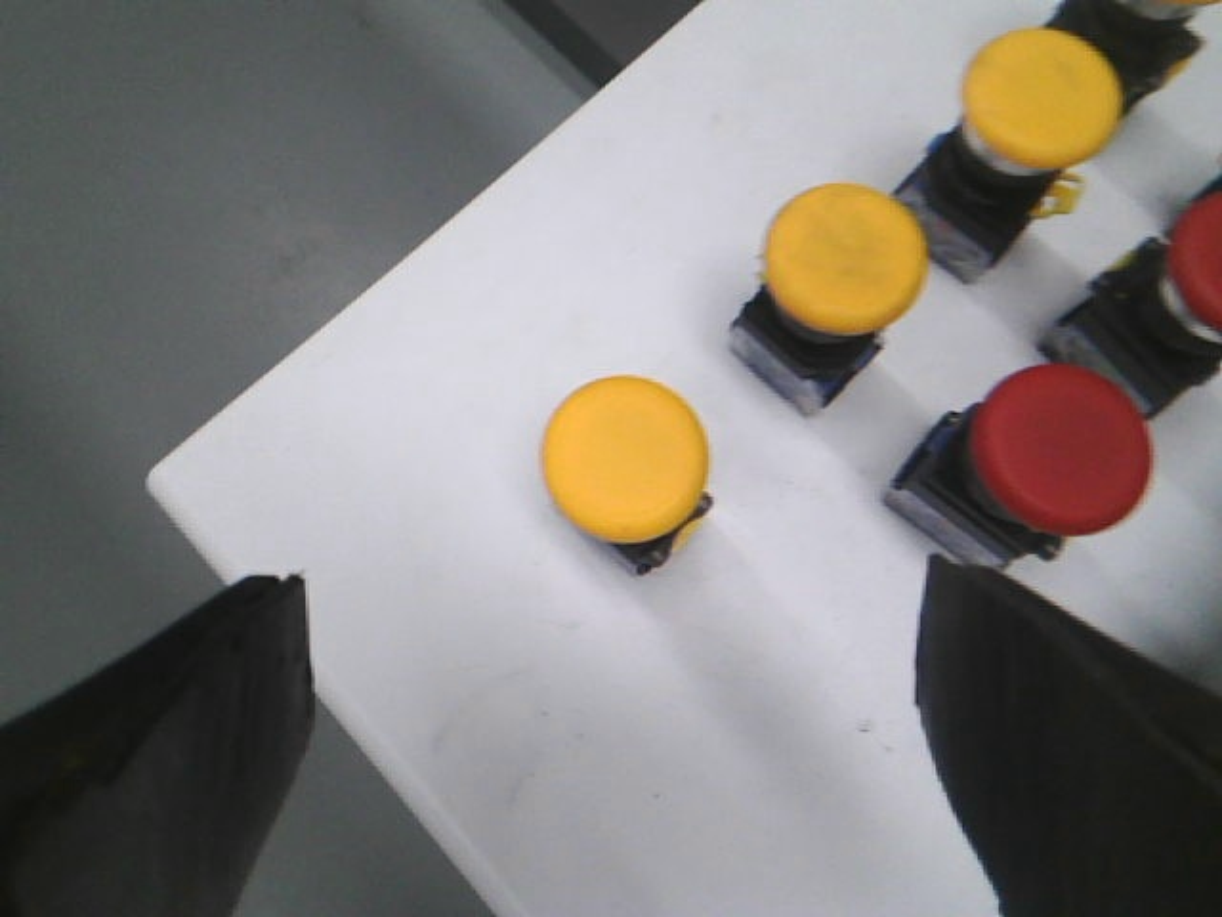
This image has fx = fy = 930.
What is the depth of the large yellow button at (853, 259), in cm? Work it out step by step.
True size ≈ 3.7 cm
Opposite edges: (764, 259), (927, 259)
Size in the image = 927 − 764 = 163 px
Distance from the camera = focal length × true size / size in the image = 930 × 3.7 / 163 = 21.1 cm
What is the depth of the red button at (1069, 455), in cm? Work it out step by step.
True size ≈ 3.8 cm
Opposite edges: (999, 385), (1127, 513)
Size in the image = √((1127 − 999)² + (513 − 385)²) = 181 px
Distance from the camera = focal length × true size / size in the image = 930 × 3.8 / 181 = 19.5 cm
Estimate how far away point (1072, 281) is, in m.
0.295
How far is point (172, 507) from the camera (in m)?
0.286
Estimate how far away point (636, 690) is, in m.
0.267
